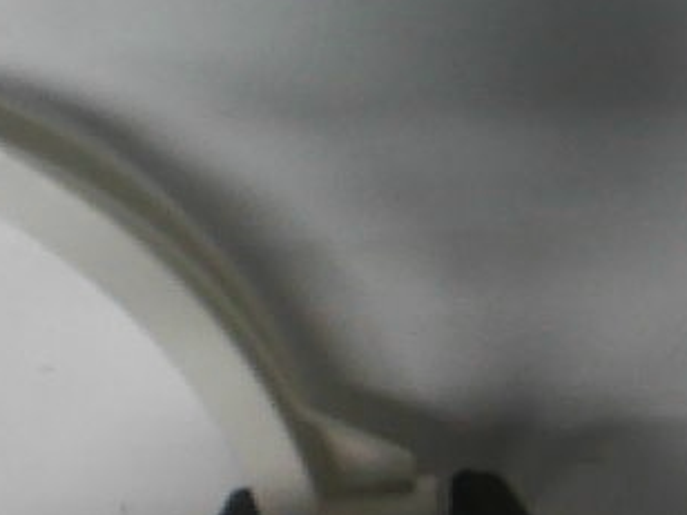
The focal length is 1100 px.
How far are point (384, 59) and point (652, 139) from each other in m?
0.032

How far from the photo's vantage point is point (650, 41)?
0.123 metres

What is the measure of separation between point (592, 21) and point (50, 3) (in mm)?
60

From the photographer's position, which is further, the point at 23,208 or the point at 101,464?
the point at 101,464

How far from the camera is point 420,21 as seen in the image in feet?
0.402

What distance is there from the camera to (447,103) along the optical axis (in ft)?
0.407

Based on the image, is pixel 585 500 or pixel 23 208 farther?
pixel 585 500

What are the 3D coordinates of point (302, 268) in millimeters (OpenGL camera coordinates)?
(-5, -1, -127)

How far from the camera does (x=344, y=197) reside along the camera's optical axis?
125 millimetres

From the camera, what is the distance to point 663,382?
0.129 metres

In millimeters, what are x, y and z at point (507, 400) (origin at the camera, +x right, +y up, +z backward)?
(19, -17, -129)

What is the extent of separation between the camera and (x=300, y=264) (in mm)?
127

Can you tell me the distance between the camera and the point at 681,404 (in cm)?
12.9

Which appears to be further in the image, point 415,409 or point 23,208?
point 415,409

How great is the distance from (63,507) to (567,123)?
0.244 feet

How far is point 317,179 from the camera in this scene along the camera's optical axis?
125 millimetres

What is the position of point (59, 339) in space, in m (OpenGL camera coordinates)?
(-0.033, -0.010, -0.128)

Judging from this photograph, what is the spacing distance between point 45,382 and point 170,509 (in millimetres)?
21

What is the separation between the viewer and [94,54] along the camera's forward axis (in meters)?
0.123

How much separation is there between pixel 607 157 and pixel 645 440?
34mm

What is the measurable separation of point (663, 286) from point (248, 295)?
0.048 meters
